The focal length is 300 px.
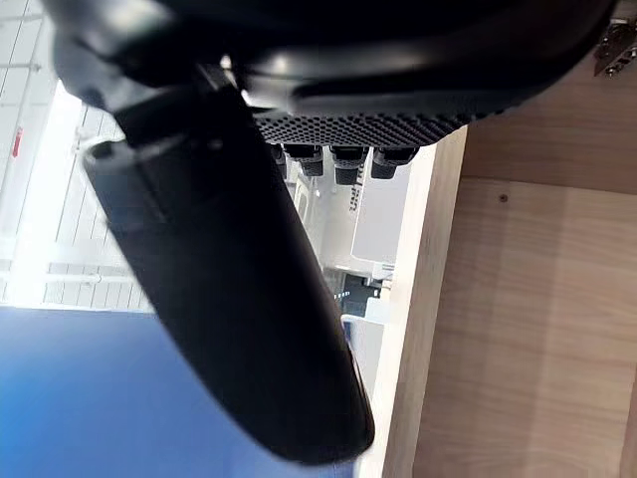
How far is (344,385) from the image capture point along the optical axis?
68 mm

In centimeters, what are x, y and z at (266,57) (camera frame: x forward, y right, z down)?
(4.6, -0.9, -2.8)

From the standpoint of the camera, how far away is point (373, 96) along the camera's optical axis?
54 millimetres

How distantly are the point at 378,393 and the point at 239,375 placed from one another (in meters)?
0.12

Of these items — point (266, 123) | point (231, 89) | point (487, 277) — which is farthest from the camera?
point (487, 277)

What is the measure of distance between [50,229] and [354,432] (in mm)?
328

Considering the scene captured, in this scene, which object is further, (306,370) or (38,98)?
(38,98)

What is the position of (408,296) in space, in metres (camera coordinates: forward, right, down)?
(0.165, 0.046, 0.030)

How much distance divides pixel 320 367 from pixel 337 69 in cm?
5.6

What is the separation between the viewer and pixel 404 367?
0.536 ft

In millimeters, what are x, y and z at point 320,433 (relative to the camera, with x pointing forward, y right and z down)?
(67, -1, 43)

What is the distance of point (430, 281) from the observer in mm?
175

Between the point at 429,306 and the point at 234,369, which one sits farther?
the point at 429,306

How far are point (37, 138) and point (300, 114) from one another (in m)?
0.32

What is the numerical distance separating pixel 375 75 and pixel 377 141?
0.03 meters

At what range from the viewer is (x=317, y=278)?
6.5 cm

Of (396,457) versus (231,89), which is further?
(396,457)

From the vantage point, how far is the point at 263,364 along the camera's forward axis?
2.37 inches

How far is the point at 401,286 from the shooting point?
171mm

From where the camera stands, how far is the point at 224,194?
50 millimetres

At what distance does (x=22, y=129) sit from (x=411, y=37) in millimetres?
353

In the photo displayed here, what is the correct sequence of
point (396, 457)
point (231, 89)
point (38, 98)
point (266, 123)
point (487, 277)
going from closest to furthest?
point (231, 89), point (266, 123), point (396, 457), point (38, 98), point (487, 277)

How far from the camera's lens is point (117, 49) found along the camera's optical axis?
44 mm
